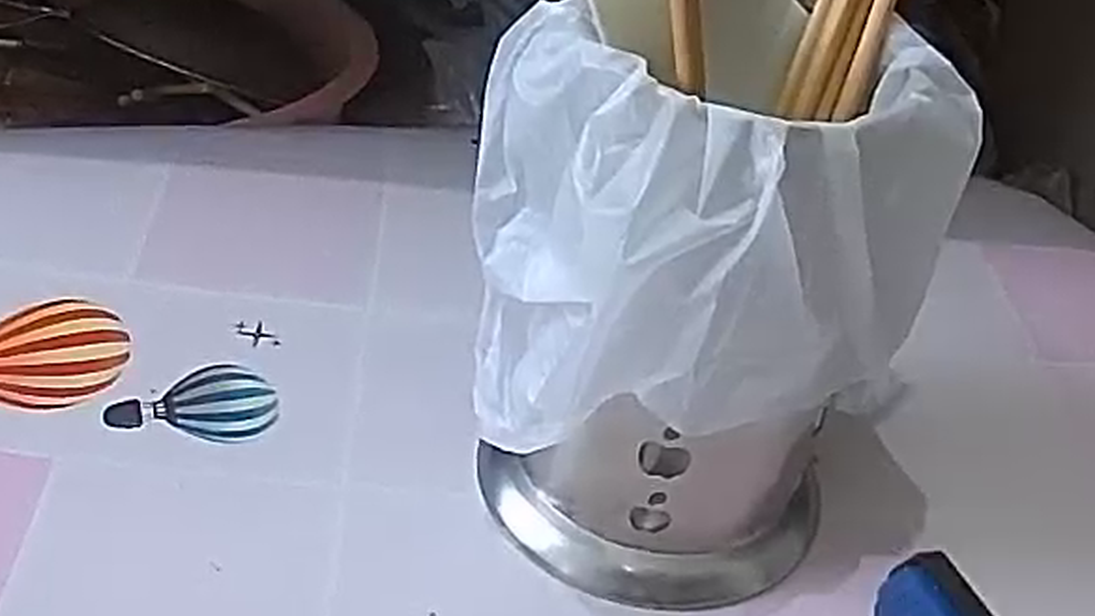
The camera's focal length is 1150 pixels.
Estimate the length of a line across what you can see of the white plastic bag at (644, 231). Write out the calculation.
Real size ≈ 13.1 cm
Edge pixels: (474, 217), (935, 257)
Apparent size = √((935 − 474)² + (257 − 217)²) = 463 px
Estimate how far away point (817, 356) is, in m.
0.291
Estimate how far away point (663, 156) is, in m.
0.268
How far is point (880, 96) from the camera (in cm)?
30.1
